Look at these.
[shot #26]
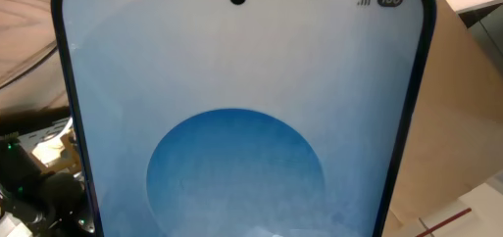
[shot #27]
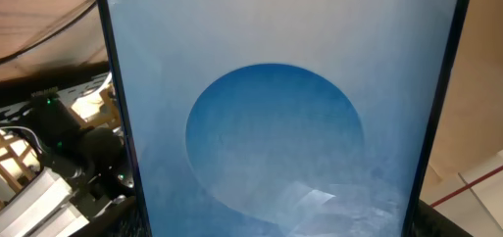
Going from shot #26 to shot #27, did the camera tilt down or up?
down

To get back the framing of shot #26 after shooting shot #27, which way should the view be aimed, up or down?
up

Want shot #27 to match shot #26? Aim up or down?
up

